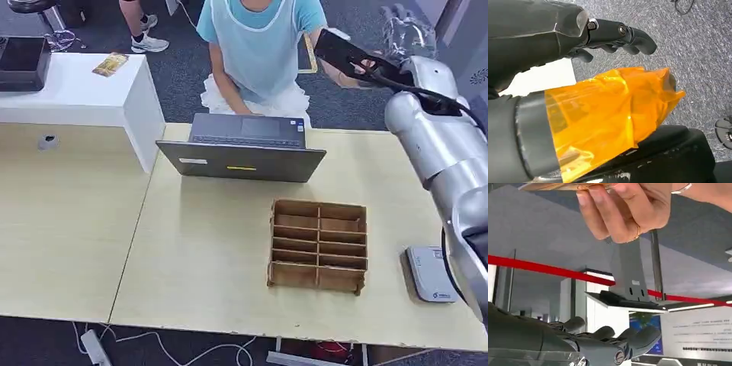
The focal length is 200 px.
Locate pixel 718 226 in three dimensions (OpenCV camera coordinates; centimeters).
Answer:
(124.9, -55.6, 233.5)

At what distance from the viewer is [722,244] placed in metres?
2.796

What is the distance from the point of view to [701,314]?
7265 mm

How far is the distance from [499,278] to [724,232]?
3.204 m

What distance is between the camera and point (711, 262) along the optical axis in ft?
11.509

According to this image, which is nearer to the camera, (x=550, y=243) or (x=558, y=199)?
(x=558, y=199)

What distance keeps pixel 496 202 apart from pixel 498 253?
125.1 centimetres

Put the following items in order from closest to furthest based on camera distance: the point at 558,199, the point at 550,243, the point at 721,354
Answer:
the point at 558,199 → the point at 550,243 → the point at 721,354

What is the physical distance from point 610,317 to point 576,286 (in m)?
0.878

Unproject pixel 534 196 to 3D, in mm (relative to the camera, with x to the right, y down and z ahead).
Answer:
(-654, -678, 1732)

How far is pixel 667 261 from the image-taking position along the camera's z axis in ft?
11.130

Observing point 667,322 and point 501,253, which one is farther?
point 667,322

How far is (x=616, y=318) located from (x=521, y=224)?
7.405 ft

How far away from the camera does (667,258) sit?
3298 mm

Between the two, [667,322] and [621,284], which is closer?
[621,284]

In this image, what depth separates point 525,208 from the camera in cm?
189.6

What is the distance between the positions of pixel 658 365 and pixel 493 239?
25.649 feet

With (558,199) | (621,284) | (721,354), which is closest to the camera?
(621,284)

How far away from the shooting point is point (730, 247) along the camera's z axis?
2.917m

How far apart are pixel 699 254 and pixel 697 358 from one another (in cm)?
539.4

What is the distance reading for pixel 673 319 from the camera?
8023 mm

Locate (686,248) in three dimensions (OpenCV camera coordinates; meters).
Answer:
(1.096, -0.372, 2.903)

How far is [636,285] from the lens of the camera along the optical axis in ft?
4.231
